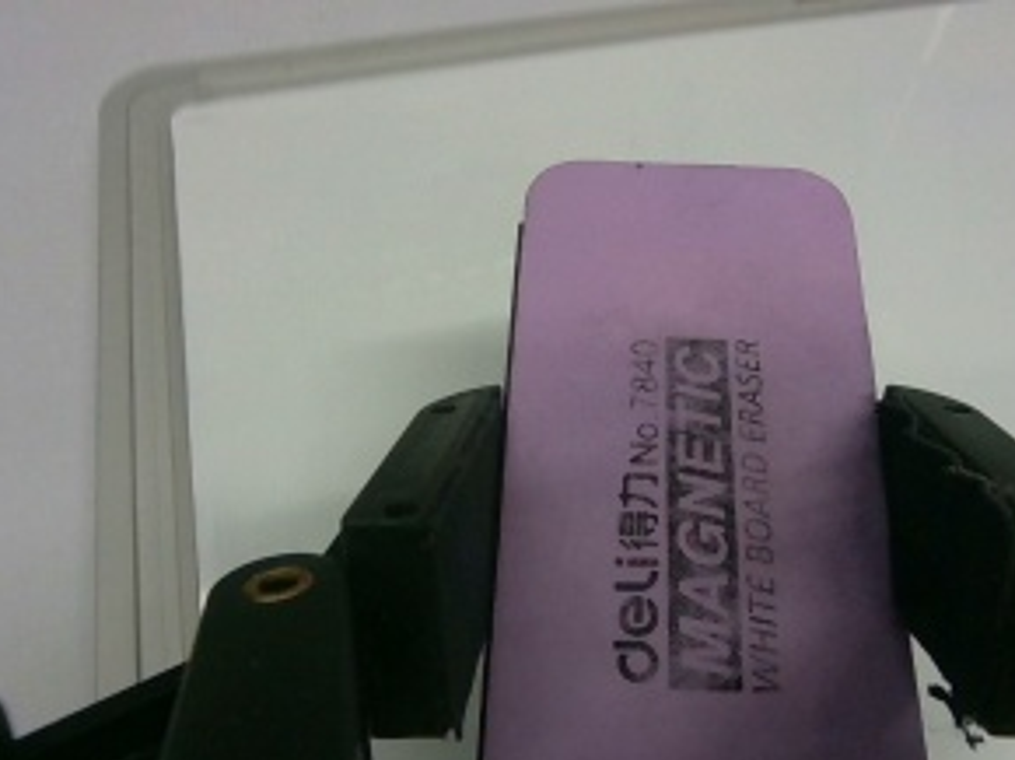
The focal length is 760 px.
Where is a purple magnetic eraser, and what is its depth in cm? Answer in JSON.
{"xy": [705, 705], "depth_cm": 7.8}
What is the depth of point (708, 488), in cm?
8.8
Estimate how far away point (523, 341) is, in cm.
9.5
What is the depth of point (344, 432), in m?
0.17
